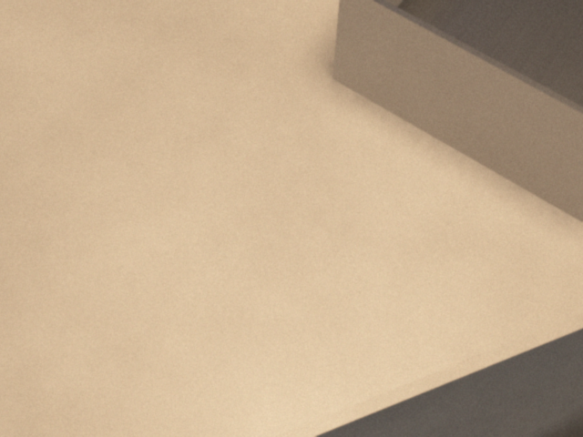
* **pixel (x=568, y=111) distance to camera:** 22 centimeters
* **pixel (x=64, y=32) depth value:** 29 centimeters
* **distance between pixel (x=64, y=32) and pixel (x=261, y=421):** 15 centimeters
